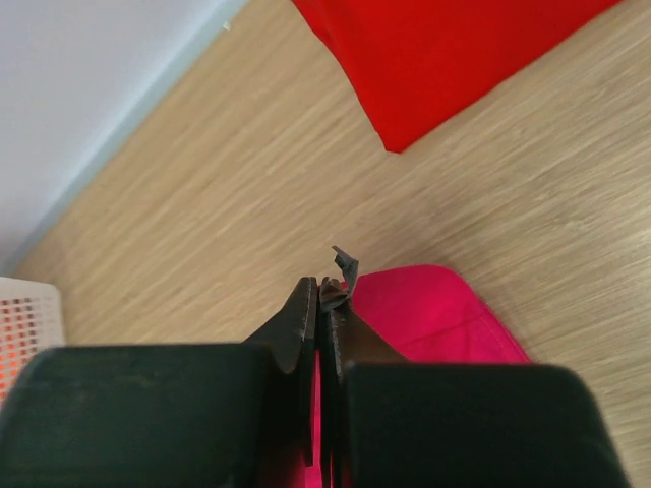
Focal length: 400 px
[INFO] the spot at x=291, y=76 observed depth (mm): 351
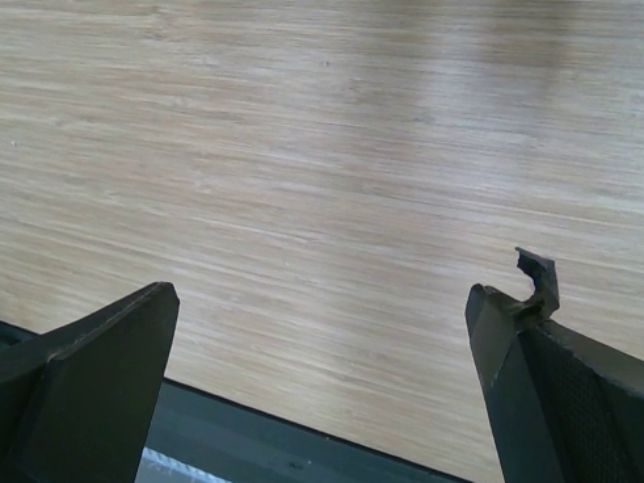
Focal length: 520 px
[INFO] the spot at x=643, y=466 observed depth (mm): 67
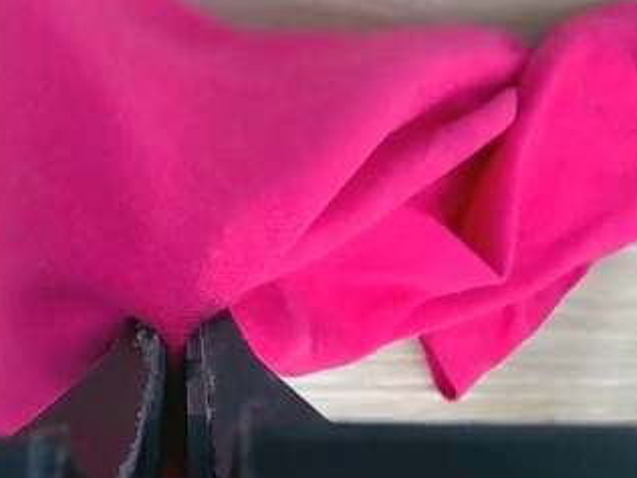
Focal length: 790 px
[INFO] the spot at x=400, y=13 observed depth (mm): 425
